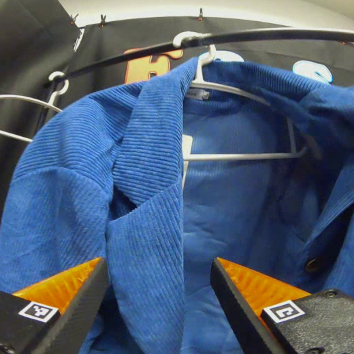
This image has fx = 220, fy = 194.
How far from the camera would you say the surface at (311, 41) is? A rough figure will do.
approx. 75 cm
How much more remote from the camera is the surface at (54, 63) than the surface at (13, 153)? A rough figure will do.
approx. 13 cm
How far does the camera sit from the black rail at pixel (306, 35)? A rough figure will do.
approx. 17 cm
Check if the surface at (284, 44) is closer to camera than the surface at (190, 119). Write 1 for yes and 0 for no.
0
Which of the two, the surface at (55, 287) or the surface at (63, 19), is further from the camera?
the surface at (63, 19)
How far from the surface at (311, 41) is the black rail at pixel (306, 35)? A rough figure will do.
approx. 98 cm
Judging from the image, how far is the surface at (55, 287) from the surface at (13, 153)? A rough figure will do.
approx. 79 cm
